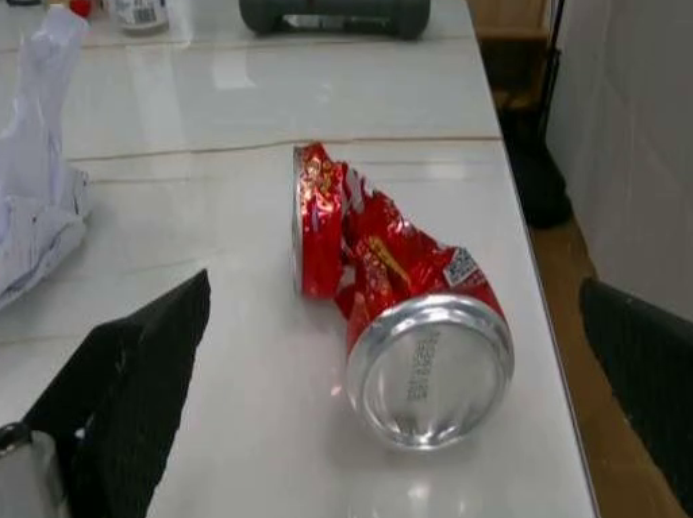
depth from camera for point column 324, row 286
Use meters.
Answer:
around 0.196 m
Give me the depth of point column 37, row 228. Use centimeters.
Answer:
around 21.2 cm
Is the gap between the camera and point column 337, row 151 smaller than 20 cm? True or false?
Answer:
false
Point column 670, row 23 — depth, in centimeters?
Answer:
around 101.1 cm
